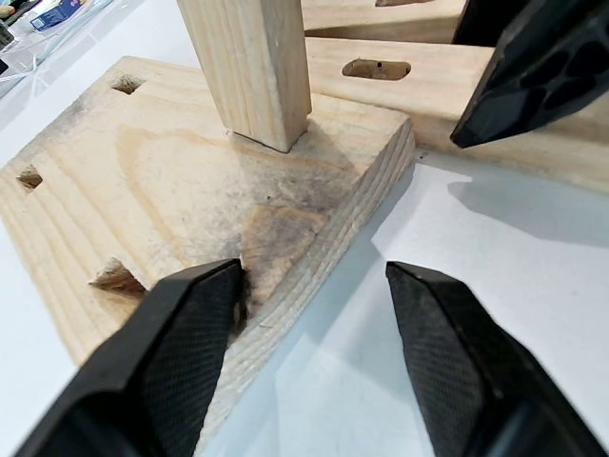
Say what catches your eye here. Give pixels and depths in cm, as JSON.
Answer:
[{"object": "leg", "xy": [253, 68], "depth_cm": 9.6}, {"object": "bare table", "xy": [476, 248], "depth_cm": 10.7}, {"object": "seat board", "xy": [144, 181], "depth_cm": 12.7}]

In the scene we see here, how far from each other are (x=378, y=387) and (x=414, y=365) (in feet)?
0.08

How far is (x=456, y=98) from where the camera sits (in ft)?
0.35

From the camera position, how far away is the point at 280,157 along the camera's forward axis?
0.372 ft

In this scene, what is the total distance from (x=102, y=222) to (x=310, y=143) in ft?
0.31

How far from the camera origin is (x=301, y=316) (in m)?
0.12

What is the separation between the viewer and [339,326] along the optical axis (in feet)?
0.35

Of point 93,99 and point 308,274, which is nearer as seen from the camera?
point 308,274

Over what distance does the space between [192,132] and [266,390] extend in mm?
117

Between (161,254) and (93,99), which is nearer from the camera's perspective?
(161,254)

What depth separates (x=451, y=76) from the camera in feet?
0.37

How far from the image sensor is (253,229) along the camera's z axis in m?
0.10

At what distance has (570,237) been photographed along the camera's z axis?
0.10 m

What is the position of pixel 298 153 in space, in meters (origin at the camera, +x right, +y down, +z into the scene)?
(-0.005, -0.037, 0.112)

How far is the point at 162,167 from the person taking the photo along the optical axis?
0.423 ft

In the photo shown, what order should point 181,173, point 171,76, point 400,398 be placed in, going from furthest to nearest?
point 171,76 → point 181,173 → point 400,398

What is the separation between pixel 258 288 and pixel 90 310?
6.3cm

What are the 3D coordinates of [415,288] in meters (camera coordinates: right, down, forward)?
(0.028, 0.011, 0.077)
